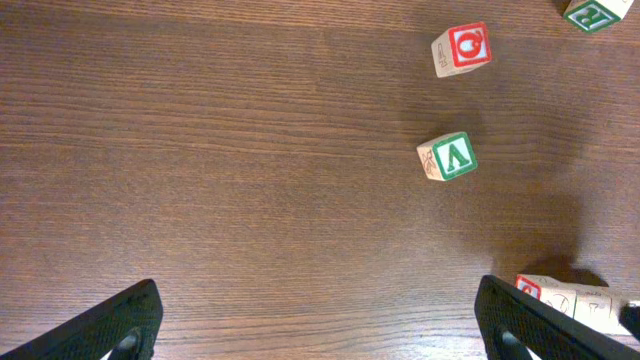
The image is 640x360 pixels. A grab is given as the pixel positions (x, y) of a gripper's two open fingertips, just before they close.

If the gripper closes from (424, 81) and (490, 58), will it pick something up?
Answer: Yes

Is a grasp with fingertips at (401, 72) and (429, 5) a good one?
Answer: No

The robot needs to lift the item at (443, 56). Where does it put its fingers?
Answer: [[440, 89], [466, 22]]

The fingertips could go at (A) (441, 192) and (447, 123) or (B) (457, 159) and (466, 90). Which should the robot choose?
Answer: A

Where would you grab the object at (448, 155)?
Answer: [[418, 135], [461, 178]]

